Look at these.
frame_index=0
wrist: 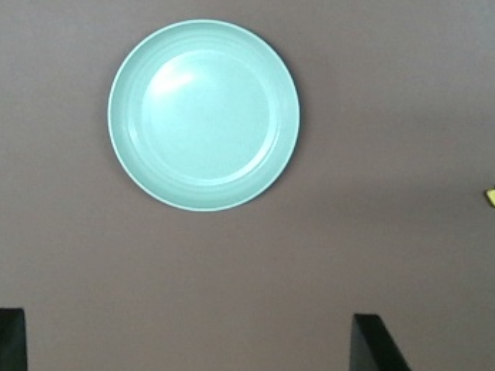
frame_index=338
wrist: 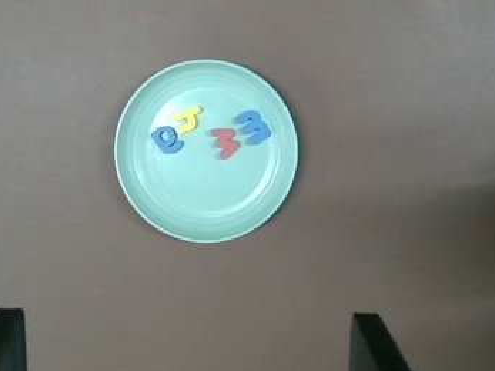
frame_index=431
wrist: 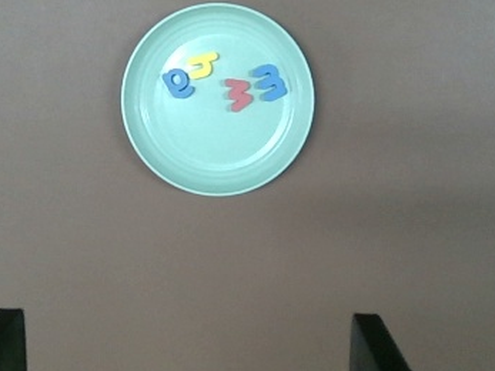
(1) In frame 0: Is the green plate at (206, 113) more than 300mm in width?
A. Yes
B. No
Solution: B.
